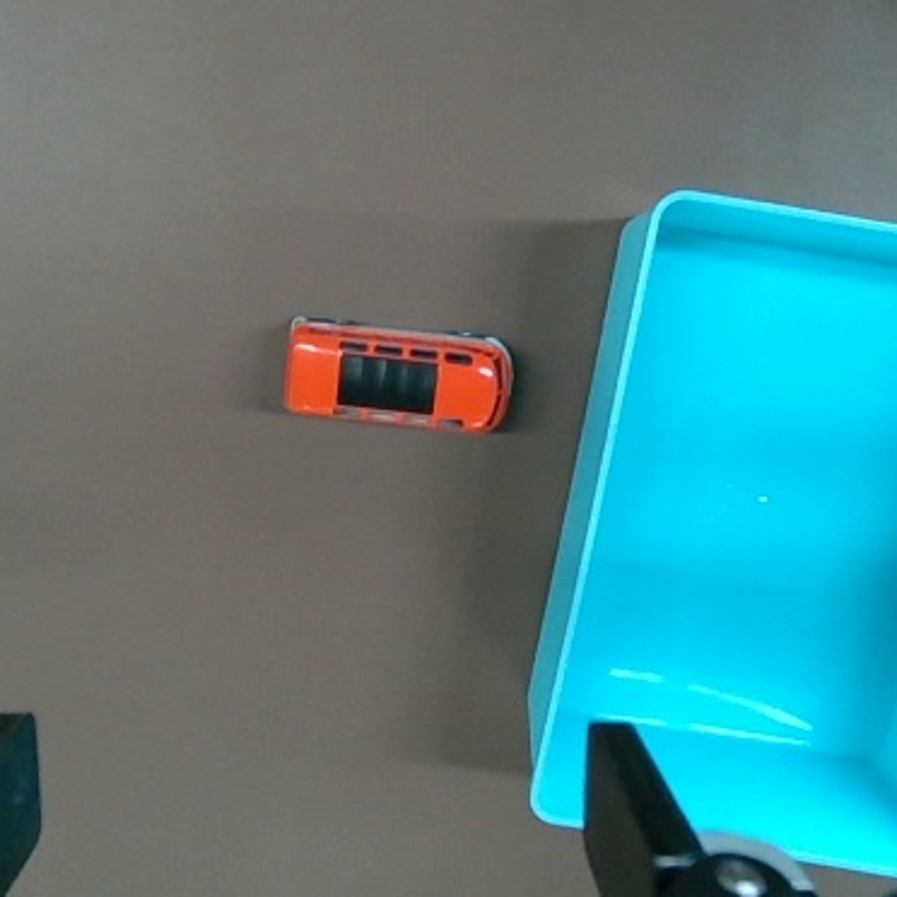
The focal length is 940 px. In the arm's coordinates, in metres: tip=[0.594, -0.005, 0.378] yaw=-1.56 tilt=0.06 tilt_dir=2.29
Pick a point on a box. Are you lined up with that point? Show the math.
Box: pixel (582, 541)
Where the gripper would land: (384, 415)
Offset right in the picture: about 0.097 m
Offset up in the picture: about -0.054 m
Picture right, in the arm's axes = (cos(yaw), sin(yaw)) = (cos(-1.56), sin(-1.56)) = (0.011, -1.000)
Picture up, in the arm's axes = (-sin(yaw), cos(yaw)) = (1.000, 0.011)
Move = offset right * picture right + offset up * picture up = 0.097 * (0.011, -1.000) + (-0.054) * (1.000, 0.011) = (-0.053, -0.098) m
New position = tip + move = (0.594, -0.005) + (-0.053, -0.098) = (0.541, -0.103) m
Distance to move = sqrt((-0.053)^2 + (-0.098)^2) = 0.111 m
Lined up (within 0.02 m)? 0.111 >= 0.02, so no
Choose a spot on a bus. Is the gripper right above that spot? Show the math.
Bus: pixel (396, 374)
Where the gripper would land: (384, 415)
Offset right in the picture: about 0.007 m
Offset up in the picture: about 0.022 m
Picture right, in the arm's axes = (cos(yaw), sin(yaw)) = (cos(-1.56), sin(-1.56)) = (0.011, -1.000)
Picture up, in the arm's axes = (-sin(yaw), cos(yaw)) = (1.000, 0.011)
Move = offset right * picture right + offset up * picture up = 0.007 * (0.011, -1.000) + 0.022 * (1.000, 0.011) = (0.022, -0.007) m
New position = tip + move = (0.594, -0.005) + (0.022, -0.007) = (0.616, -0.012) m
Distance to move = sqrt(0.022^2 + (-0.007)^2) = 0.023 m
Lined up (within 0.02 m)? 0.023 >= 0.02, so no
